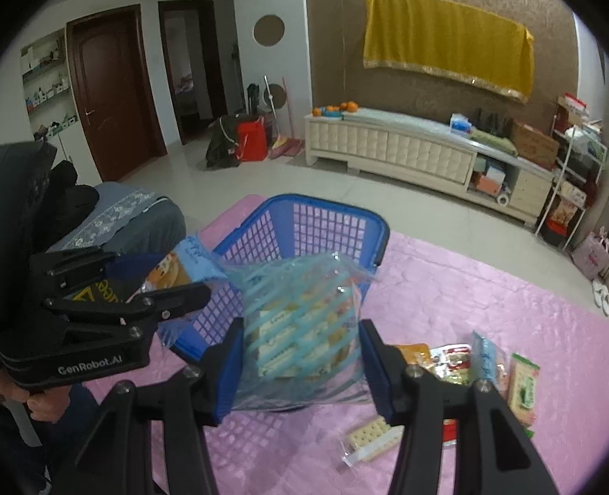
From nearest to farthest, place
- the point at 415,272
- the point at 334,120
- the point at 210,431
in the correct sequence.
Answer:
the point at 210,431 < the point at 415,272 < the point at 334,120

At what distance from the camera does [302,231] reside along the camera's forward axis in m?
0.386

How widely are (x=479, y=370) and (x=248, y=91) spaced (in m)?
2.224

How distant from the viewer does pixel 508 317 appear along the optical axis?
306 mm

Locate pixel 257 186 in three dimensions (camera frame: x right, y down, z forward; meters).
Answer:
(-0.310, -0.408, 1.593)

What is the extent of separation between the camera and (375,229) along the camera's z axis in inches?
12.33

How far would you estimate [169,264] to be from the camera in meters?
0.157

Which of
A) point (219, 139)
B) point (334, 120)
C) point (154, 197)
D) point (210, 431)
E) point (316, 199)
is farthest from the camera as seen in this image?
point (219, 139)

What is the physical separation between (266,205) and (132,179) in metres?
2.509

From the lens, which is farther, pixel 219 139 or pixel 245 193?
pixel 219 139

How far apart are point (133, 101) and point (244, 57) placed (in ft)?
4.511

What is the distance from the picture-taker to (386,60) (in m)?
1.222

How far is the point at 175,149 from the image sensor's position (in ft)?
8.367

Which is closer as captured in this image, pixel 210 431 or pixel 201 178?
pixel 210 431

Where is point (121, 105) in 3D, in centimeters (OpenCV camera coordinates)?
(-195.4, -156.6, 177.2)

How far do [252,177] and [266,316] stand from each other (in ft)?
5.601

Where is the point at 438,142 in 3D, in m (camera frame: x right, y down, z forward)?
(0.785, -0.627, 1.214)

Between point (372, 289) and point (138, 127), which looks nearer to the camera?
point (372, 289)

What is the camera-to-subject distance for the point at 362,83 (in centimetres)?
149.1

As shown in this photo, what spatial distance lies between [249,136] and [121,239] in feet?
4.812

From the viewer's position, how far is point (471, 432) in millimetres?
45

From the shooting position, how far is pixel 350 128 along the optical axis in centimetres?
143.7

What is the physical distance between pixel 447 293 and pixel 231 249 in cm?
34.4
